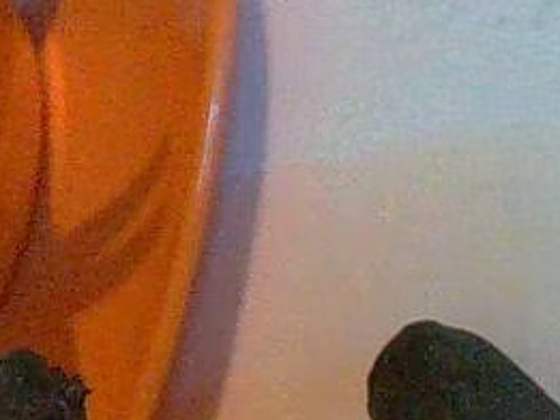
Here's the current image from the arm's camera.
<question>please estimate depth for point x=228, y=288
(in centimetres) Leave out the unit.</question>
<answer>13.5</answer>
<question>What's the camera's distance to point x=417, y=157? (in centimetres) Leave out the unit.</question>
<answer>11.7</answer>
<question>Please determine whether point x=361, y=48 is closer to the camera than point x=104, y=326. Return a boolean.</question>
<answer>true</answer>
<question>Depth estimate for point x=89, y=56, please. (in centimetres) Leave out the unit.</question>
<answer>17.7</answer>
